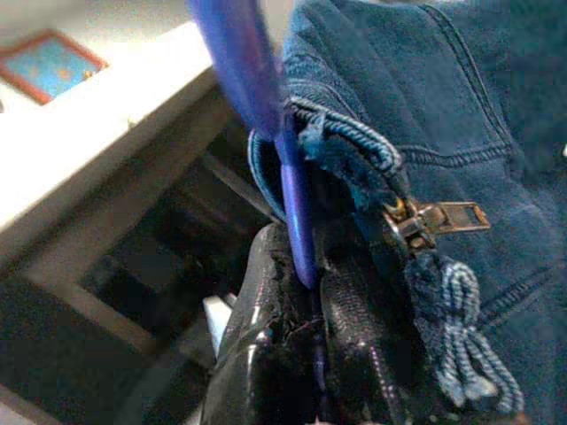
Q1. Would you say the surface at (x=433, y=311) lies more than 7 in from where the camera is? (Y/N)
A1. N

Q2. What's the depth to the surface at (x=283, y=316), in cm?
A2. 6.2 cm

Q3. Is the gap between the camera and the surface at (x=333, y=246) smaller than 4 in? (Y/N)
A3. Y

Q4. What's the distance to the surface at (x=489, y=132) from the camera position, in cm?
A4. 19.0 cm

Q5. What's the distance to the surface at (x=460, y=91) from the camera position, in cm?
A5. 19.1 cm

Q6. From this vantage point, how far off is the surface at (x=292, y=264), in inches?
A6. 2.8 in

